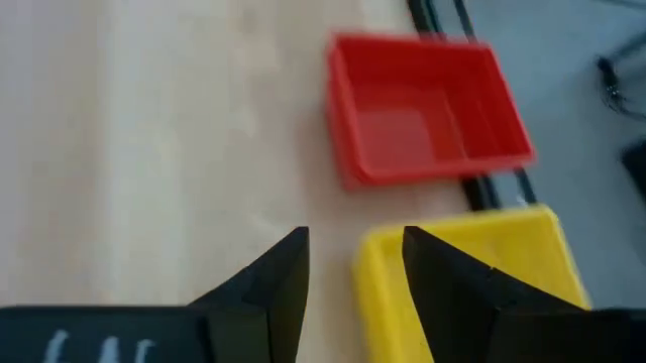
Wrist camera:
**In the approach direction, what's the distance between the fingertips and the yellow basket at (513, 250)?
[a] 27.8 cm
[b] 13.4 cm**
[b] 13.4 cm

**What is the two-direction offset between the gripper axis and the yellow basket at (513, 250)?
[a] 14.3 cm left, then 8.7 cm up
[b] 14.3 cm right, then 8.7 cm down
[c] 14.3 cm left, then 8.7 cm down
[d] 14.3 cm right, then 8.7 cm up**
[b] 14.3 cm right, then 8.7 cm down

